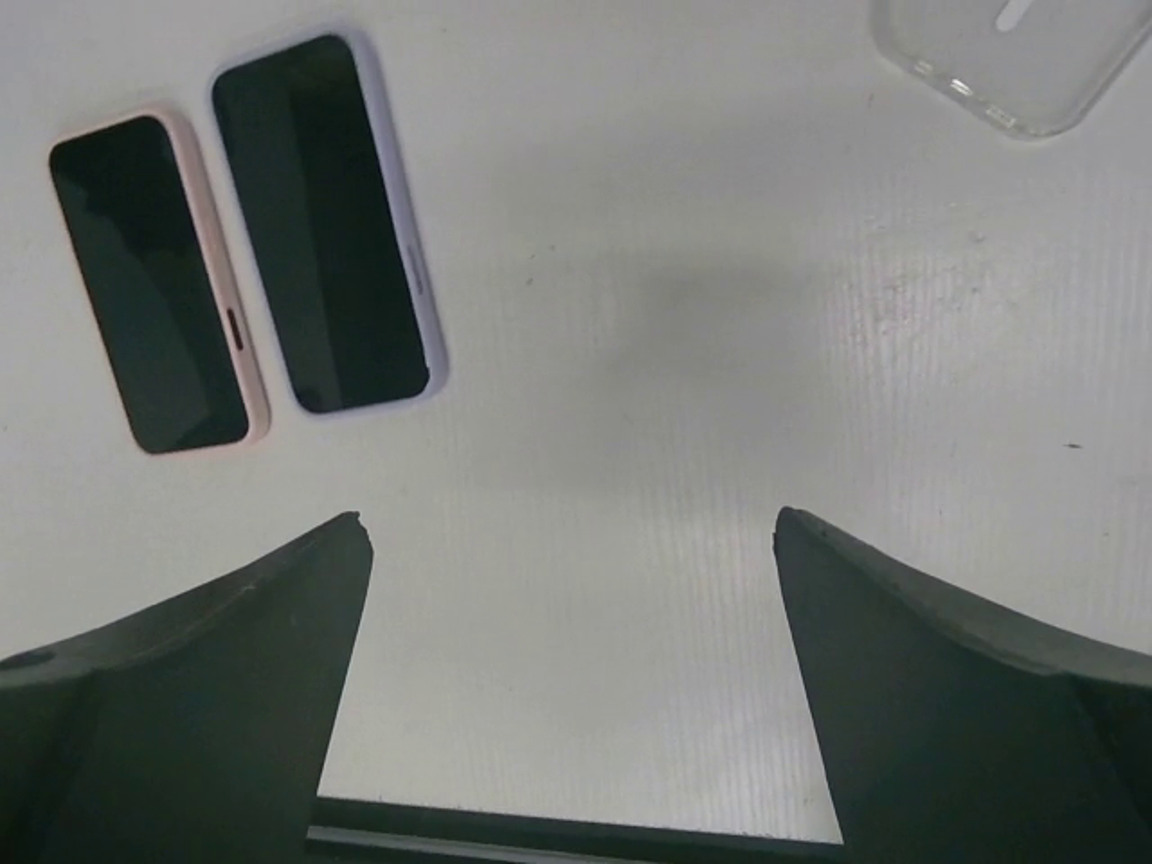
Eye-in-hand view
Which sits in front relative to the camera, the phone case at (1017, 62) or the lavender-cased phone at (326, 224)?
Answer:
the phone case
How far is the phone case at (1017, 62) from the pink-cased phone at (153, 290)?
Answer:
approx. 354 millimeters
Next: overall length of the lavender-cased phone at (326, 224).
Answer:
approx. 148 millimeters
